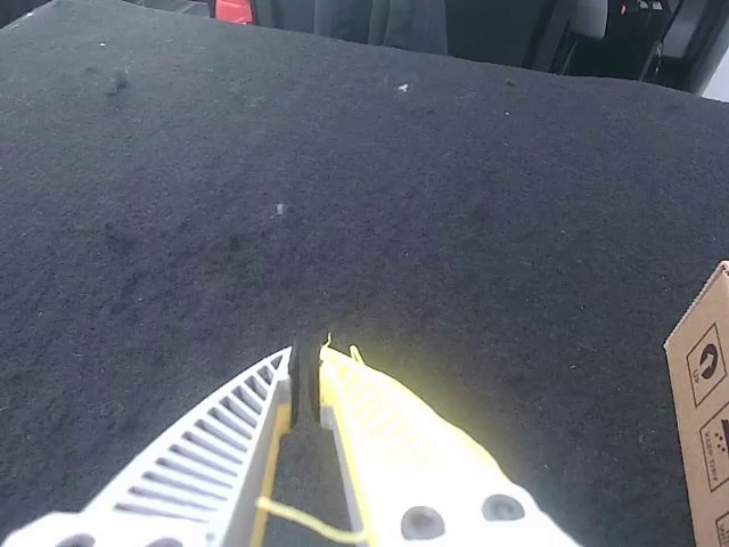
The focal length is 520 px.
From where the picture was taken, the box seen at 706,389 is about 22.1 centimeters away.
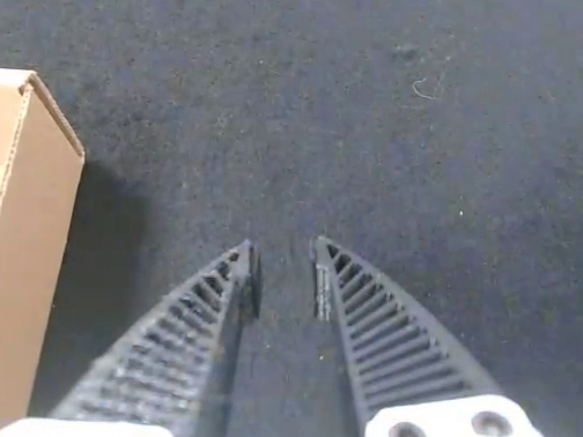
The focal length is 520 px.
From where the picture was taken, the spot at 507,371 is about 17.3 centimeters away.
